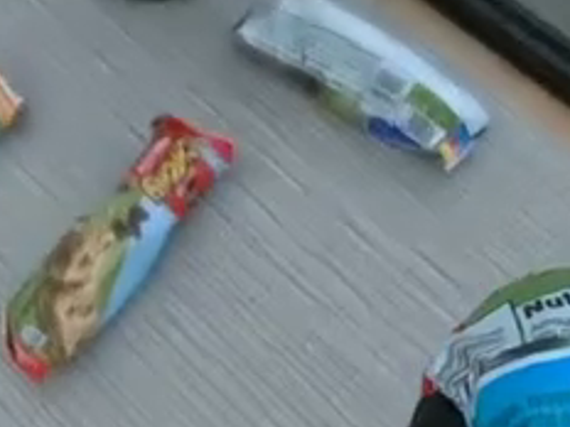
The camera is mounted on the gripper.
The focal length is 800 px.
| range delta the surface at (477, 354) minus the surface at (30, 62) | -12.8 inches |
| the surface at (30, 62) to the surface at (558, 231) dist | 10.6 inches |
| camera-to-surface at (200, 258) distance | 14.1 inches |
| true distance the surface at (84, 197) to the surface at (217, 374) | 4.2 inches |
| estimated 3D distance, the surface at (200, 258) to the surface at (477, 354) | 10.7 inches |
